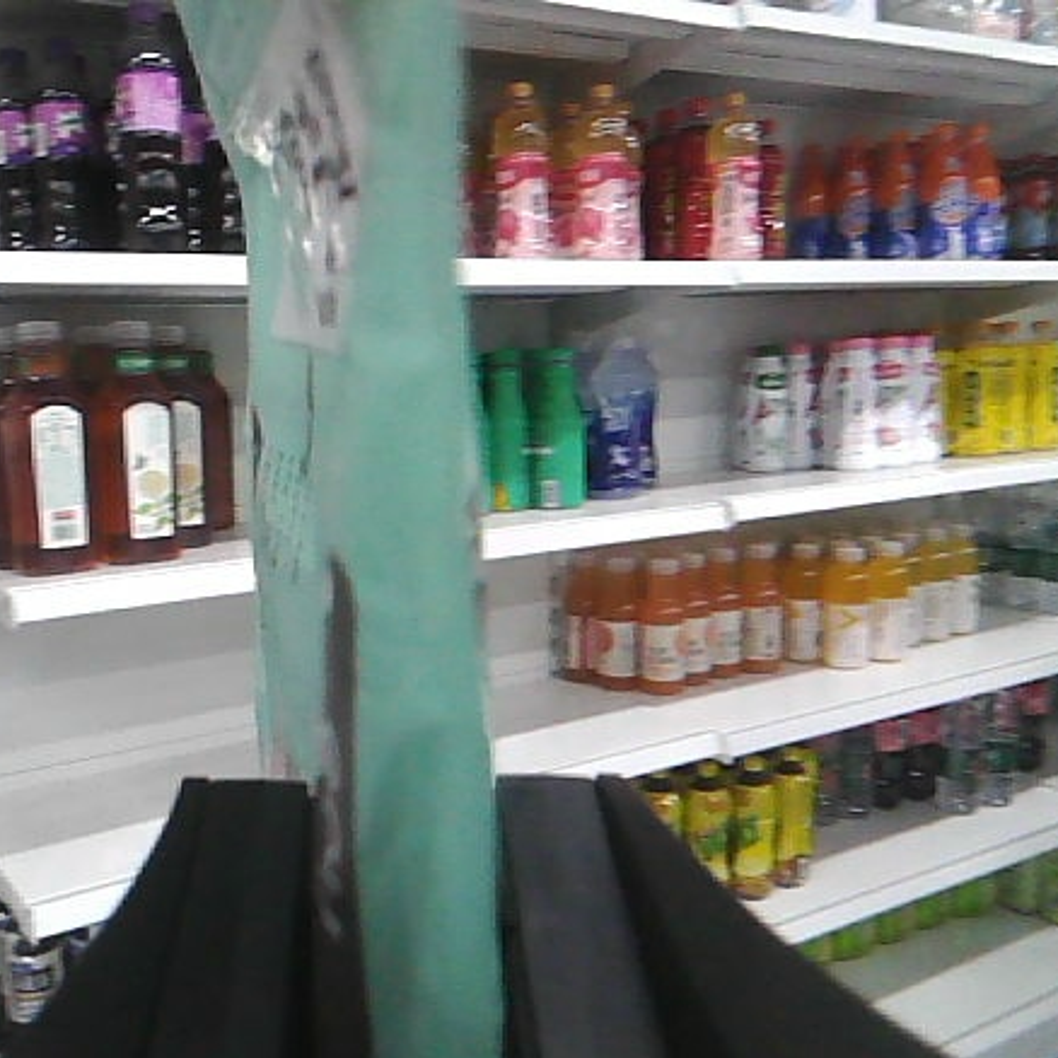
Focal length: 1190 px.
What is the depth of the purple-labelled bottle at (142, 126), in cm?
110.0
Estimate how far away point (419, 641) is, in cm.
9.0
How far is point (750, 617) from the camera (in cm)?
175.5
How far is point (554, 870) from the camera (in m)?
0.097
